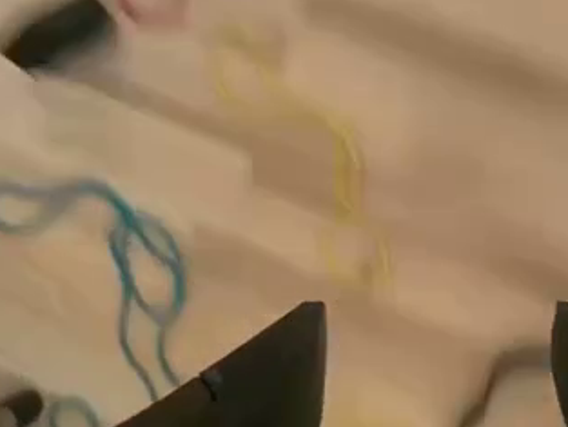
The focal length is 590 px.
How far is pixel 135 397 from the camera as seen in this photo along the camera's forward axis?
35.0cm

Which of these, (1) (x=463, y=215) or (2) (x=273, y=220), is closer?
(1) (x=463, y=215)

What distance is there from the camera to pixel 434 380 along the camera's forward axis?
11.21 inches

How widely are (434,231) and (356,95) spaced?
73mm

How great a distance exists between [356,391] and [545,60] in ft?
0.606

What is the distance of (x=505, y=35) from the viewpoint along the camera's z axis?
9.59 inches

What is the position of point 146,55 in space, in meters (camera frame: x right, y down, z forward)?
(-0.065, -0.077, 0.306)

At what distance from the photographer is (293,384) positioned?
79mm

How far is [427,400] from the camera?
28.8cm

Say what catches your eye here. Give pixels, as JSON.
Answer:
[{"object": "yellow band", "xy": [349, 180]}]

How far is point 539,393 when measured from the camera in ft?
0.875

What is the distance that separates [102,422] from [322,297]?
0.159 metres

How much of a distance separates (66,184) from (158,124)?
6.5 cm

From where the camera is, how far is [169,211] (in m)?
0.319

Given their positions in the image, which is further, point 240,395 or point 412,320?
point 412,320

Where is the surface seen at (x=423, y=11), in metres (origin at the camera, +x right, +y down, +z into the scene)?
(0.061, -0.088, 0.254)

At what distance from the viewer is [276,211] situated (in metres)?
0.298

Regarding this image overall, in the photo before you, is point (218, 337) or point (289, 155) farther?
point (218, 337)
